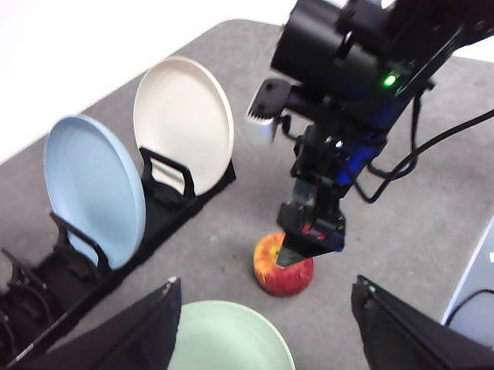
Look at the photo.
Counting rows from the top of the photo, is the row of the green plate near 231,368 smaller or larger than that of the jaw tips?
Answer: The row number is larger for the green plate near 231,368.
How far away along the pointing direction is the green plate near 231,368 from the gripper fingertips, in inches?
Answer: The green plate near 231,368 is 8.8 inches ahead.
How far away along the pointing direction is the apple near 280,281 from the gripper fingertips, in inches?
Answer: The apple near 280,281 is 10.6 inches ahead.
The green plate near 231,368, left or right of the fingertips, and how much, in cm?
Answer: 3.9 centimetres left or so.
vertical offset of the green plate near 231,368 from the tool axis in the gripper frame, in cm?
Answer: Move the gripper 23.5 centimetres down.
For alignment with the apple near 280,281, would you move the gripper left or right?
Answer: Hmm, right.
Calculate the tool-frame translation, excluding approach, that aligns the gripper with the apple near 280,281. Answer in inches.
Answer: It's 0.5 inches right and 6.1 inches down.
